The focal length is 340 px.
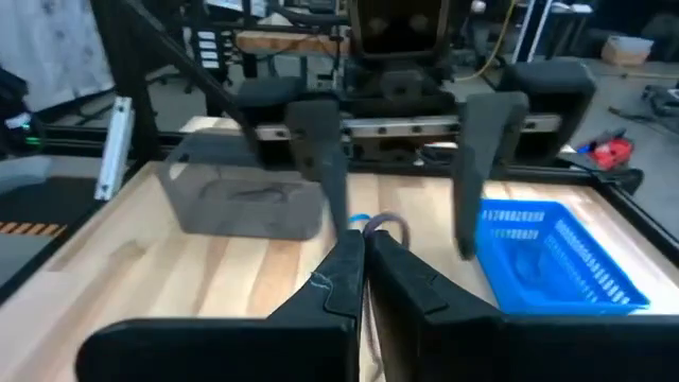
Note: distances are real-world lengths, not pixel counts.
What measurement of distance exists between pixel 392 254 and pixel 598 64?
18.376 feet

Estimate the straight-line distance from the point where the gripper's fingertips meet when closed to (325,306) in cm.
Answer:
4.9

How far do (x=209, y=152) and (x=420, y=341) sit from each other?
19.22 inches

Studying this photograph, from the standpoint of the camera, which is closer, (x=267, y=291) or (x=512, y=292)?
(x=512, y=292)

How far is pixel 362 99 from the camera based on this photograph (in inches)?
7.61

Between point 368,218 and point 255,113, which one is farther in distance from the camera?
point 368,218

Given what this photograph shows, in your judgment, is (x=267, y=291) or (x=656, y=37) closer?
(x=267, y=291)

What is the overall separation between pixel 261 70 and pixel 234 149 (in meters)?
1.243

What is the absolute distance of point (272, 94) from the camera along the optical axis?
18.5 centimetres

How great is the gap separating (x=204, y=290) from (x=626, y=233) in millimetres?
535

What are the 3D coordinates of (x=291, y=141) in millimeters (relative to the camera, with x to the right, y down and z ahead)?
(-26, -26, 190)

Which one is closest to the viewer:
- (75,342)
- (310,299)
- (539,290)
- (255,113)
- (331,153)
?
(310,299)

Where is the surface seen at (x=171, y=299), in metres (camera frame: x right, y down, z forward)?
(-0.166, 0.110, 0.342)

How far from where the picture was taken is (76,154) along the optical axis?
1.872 ft

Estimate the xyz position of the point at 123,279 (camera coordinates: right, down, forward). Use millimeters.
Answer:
(-224, 95, 359)

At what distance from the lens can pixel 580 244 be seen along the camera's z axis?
1.213 ft

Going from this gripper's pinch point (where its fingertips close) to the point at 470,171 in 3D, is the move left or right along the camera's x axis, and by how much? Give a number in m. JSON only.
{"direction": "right", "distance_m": 0.050}

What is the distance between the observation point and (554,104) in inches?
7.16

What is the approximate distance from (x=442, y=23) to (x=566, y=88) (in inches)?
2.61

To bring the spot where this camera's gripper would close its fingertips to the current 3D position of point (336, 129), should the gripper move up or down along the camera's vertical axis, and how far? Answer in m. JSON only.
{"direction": "up", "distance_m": 0.049}

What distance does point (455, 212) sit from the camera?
6.18 inches

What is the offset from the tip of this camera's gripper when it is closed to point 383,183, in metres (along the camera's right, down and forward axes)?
(0.061, -0.028, 0.429)

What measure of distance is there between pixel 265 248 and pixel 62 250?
0.228m

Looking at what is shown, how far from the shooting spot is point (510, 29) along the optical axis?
327.4 cm

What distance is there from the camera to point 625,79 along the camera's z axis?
397.1cm

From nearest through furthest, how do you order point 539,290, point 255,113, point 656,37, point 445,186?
1. point 255,113
2. point 539,290
3. point 445,186
4. point 656,37

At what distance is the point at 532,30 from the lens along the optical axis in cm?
302.0
